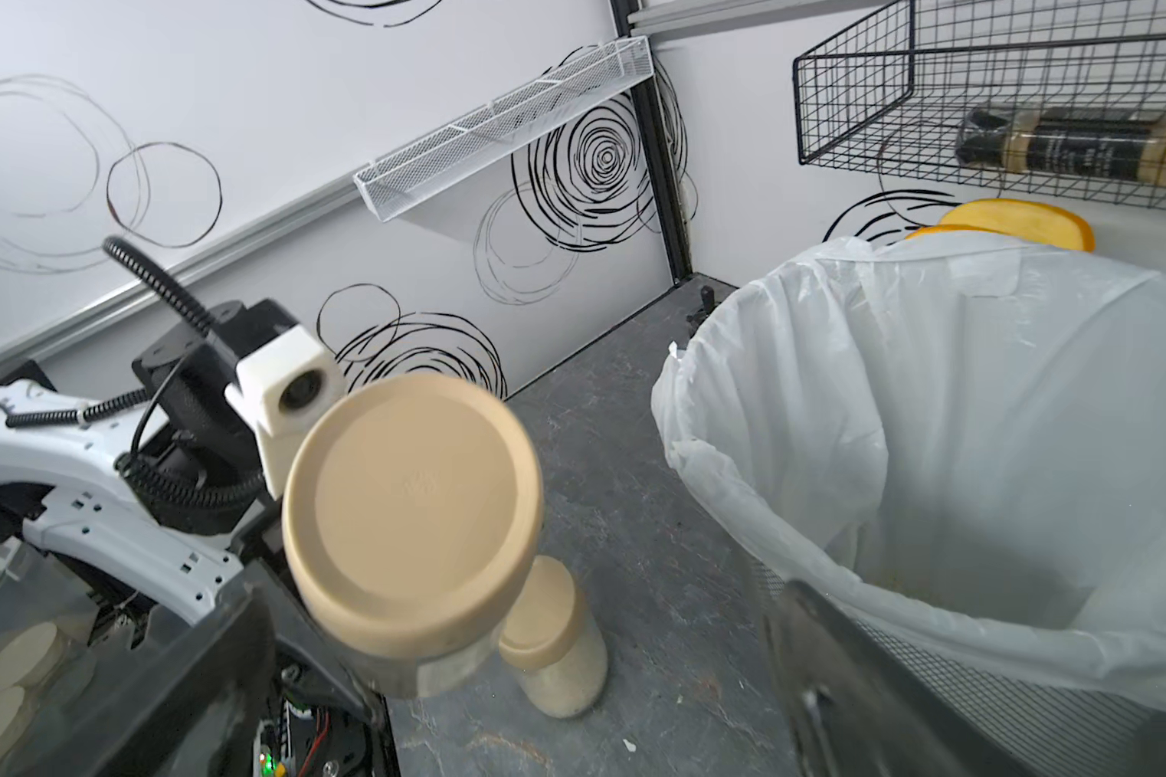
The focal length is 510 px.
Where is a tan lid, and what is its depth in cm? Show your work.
Position in the image: (412, 500)
Opposite edges: (287, 485), (535, 547)
Size in the image = √((535 - 287)² + (547 - 485)²) = 256 px
Real size ≈ 7.8 cm
Distance from the camera = focal length × real size / size in the image = 510 × 7.8 / 256 = 15.5 cm
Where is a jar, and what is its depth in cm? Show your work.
Position in the image: (555, 654)
Opposite edges: (509, 664), (592, 614)
Size in the image = √((592 - 509)² + (664 - 614)²) = 97 px
Real size ≈ 7.7 cm
Distance from the camera = focal length × real size / size in the image = 510 × 7.7 / 97 = 40.5 cm
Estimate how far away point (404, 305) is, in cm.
80.4
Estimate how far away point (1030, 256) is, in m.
0.31
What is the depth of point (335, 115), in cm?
67.9
